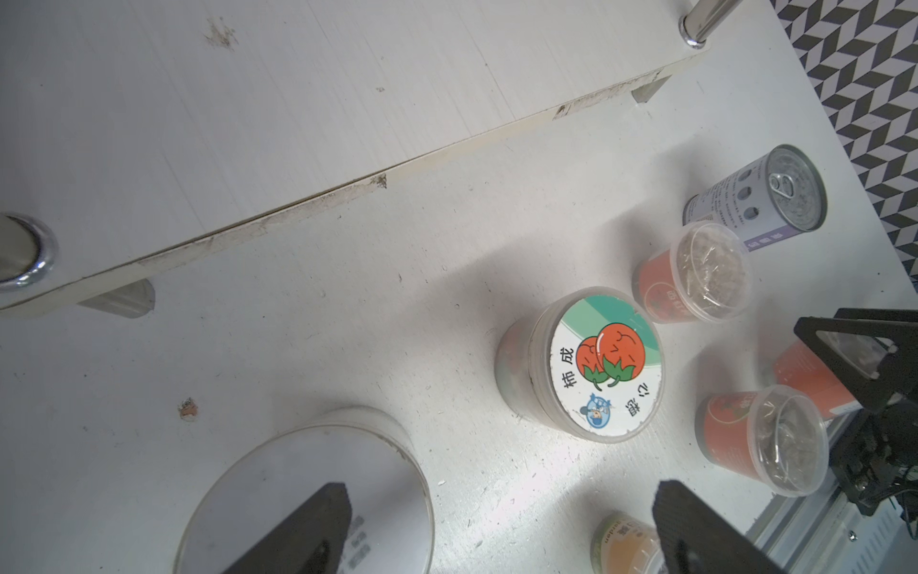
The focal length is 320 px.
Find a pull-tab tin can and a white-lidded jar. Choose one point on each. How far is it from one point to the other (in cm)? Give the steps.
Pull-tab tin can: at (766, 202), depth ≈ 26.8 cm
White-lidded jar: at (578, 361), depth ≈ 17.8 cm
Offset across the image ≈ 21.4 cm
Depth offset = 26.8 - 17.8 = 9.0 cm
Total distance = √(offset across the image² + depth offset²) = √(21.4² + 9.0²) = 23.2 cm
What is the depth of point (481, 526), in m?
0.230
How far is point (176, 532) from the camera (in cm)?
18.0
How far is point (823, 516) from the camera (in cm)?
33.0
